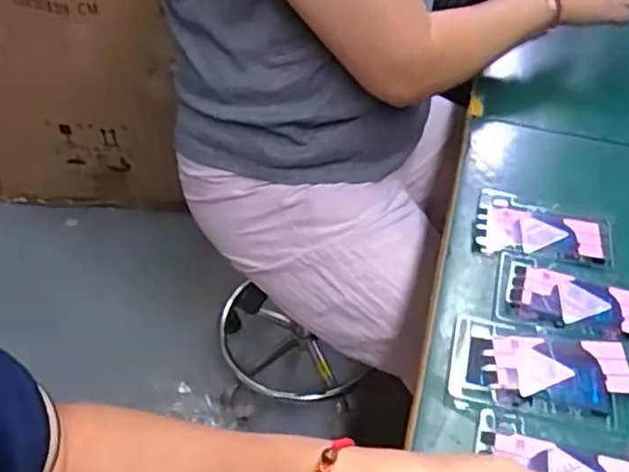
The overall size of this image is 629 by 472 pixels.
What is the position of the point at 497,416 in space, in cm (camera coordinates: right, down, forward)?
(12.6, 12.4, 45.3)

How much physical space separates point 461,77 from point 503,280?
282 mm

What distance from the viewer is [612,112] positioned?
75.2cm

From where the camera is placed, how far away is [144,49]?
1257 millimetres

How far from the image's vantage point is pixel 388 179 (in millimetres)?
840

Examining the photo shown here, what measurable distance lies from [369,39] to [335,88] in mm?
77

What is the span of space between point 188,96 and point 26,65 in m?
0.704

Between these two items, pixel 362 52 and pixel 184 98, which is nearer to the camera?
pixel 362 52

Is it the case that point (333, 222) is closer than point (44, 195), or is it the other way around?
point (333, 222)

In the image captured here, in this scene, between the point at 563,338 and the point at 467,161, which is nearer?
the point at 563,338

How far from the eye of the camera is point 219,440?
37.8 centimetres

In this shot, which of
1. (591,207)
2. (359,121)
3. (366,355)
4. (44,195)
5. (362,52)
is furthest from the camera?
(44,195)

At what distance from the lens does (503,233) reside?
0.576 m

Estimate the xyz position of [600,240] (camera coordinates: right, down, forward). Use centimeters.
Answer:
(25.0, 0.4, 56.8)

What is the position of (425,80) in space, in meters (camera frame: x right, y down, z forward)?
(0.118, -0.166, 0.710)

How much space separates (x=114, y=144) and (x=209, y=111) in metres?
0.761

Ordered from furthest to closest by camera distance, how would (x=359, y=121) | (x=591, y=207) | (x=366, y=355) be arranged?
(x=366, y=355)
(x=359, y=121)
(x=591, y=207)

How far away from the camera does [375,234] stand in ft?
2.566

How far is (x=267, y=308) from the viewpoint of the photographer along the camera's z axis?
128.3cm

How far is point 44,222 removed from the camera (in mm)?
1604

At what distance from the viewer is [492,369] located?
0.475 meters

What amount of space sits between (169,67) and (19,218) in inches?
22.75

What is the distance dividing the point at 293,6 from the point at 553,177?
300mm
